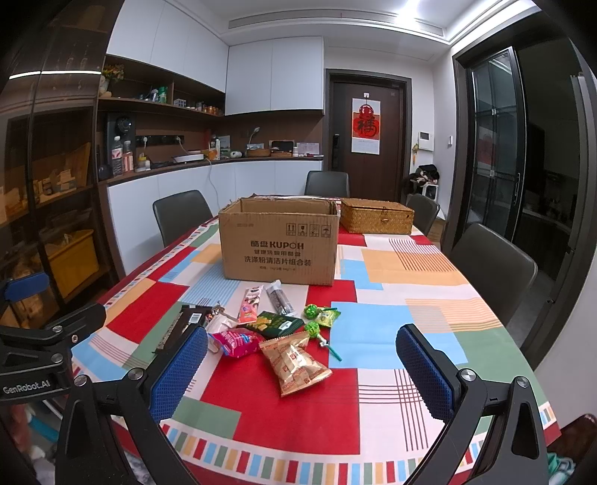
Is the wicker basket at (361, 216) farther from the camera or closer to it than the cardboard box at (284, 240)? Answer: farther
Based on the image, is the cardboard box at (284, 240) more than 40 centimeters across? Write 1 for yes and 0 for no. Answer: 0
